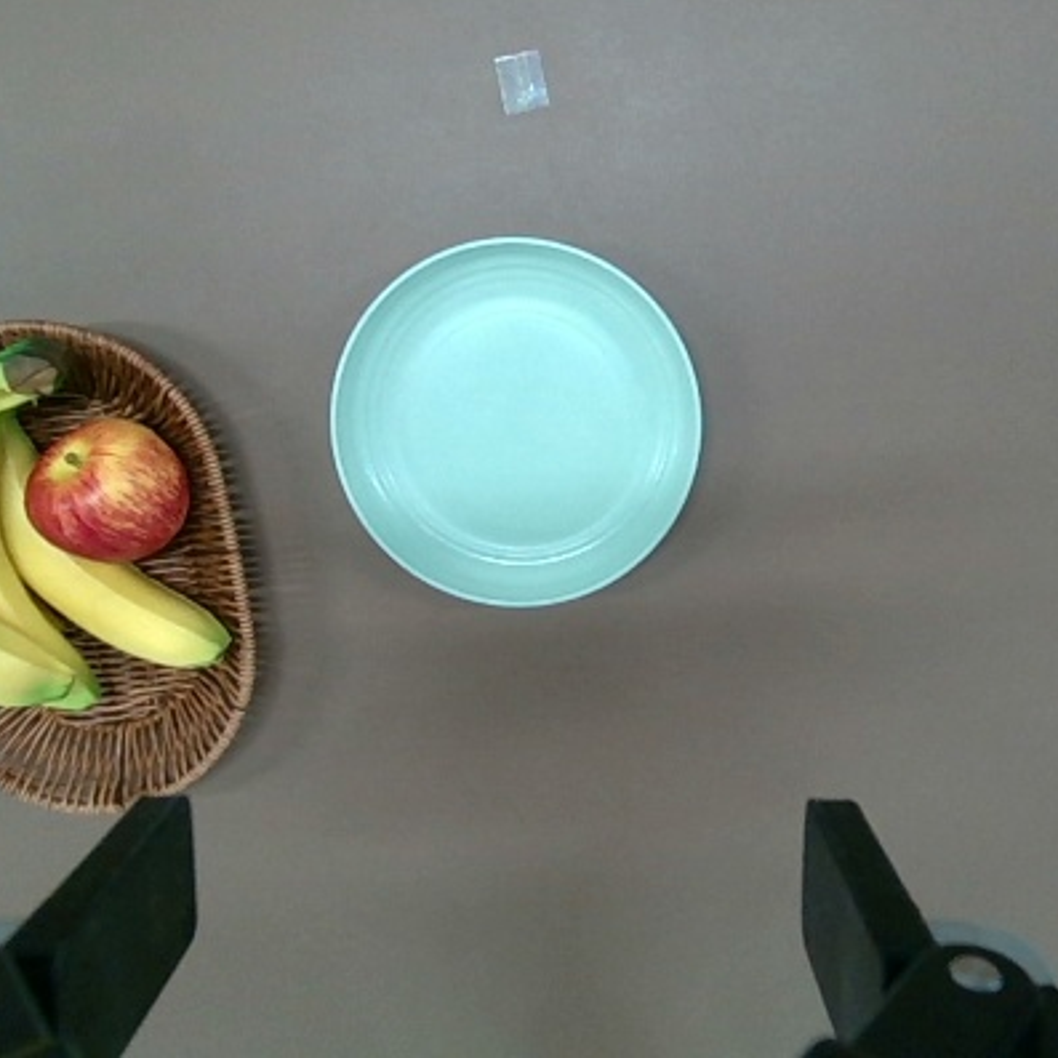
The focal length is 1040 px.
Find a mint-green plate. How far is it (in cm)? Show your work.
Position in the image: (515, 419)
Edge pixels: (385, 291), (647, 553)
Size in the image = sqrt((647 - 385)**2 + (553 - 291)**2) = 371 px
Actual size ~ 19.8 cm
Depth = focal length * actual size / size in the image = 1040 * 19.8 / 371 = 55.5 cm
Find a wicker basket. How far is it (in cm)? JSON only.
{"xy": [166, 723], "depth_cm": 59.8}
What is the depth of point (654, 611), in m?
0.587
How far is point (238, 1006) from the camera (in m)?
0.637
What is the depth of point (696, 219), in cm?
55.4
